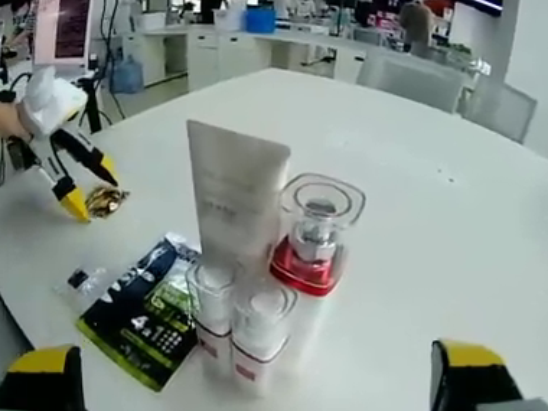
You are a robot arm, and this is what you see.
distance from the gold sachet at pixel [105, 201] to the white tube at pixel [232, 209] is roughly 31cm
In this photo, of the point at [224, 162] and the gold sachet at pixel [105, 201], the more distant one is the gold sachet at pixel [105, 201].
Of the point at [123, 182] and the point at [48, 297], the one with the larger depth is the point at [123, 182].
The point at [149, 155] appears at a camera distance of 50cm.
The real-world distance between the point at [264, 401] and the point at [224, 162] is approximately 18cm.
The z-distance from the camera to the white tube at pixel [232, 209] is 16cm.
